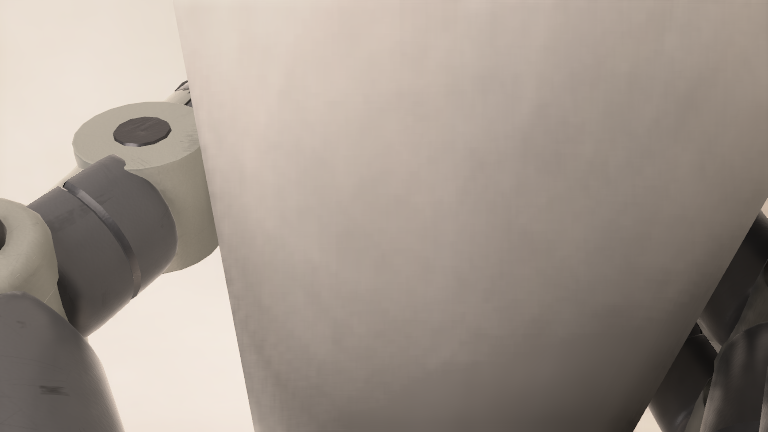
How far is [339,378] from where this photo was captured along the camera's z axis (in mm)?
74

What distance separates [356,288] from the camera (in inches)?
2.44

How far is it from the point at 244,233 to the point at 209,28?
2.6 centimetres

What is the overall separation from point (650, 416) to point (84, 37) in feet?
0.986

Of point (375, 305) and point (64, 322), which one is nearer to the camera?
point (375, 305)

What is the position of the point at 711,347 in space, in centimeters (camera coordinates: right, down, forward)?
(6.5, 2.6, 13.1)

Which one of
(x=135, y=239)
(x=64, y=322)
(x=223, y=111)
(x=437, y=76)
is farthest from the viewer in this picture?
(x=135, y=239)

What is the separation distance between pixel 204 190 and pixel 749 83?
0.106 metres

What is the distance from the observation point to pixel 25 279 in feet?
0.313

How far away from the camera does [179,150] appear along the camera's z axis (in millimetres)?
123

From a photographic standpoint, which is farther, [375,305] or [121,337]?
[121,337]

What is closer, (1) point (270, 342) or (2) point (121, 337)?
(1) point (270, 342)

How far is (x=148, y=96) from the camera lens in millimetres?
229

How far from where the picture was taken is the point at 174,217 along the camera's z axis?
127mm

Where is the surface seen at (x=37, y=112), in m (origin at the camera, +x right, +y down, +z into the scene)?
(-0.123, -0.037, 0.235)

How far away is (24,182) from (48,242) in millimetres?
176

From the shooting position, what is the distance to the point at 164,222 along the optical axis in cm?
12.1

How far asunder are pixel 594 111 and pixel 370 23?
15mm

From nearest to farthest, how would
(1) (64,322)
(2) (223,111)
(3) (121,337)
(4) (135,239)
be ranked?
(2) (223,111) → (1) (64,322) → (4) (135,239) → (3) (121,337)

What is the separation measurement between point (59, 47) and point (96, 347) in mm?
152

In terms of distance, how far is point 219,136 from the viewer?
7.3 cm

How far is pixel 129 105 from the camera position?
5.35 inches

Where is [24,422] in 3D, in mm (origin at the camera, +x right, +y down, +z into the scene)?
(-41, 23, 75)
